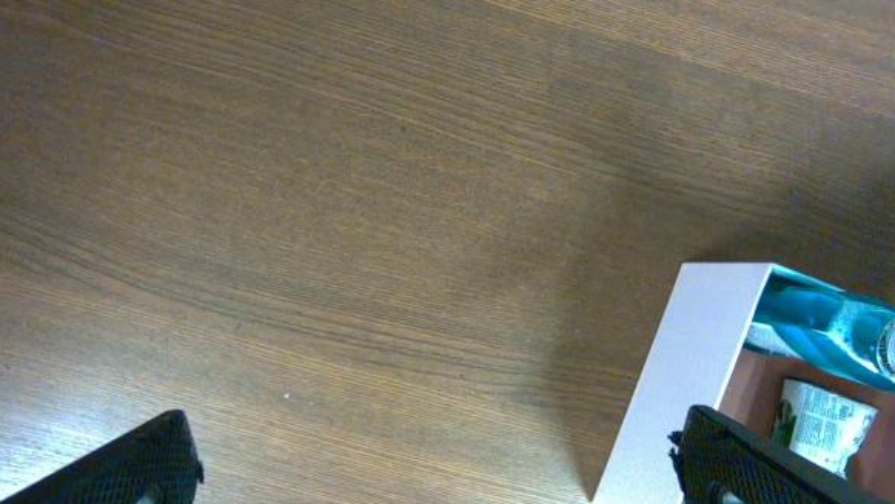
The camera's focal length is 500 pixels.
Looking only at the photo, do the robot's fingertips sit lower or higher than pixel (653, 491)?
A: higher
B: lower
A: higher
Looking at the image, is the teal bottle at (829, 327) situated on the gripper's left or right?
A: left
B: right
B: right
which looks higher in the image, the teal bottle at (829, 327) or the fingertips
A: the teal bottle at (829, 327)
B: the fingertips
A: the teal bottle at (829, 327)
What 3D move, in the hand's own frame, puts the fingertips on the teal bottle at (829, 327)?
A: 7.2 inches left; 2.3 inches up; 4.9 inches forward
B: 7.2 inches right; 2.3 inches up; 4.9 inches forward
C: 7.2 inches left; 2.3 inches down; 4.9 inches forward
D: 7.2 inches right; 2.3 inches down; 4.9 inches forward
D: 7.2 inches right; 2.3 inches down; 4.9 inches forward
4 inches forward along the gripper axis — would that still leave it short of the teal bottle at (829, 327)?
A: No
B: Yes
B: Yes
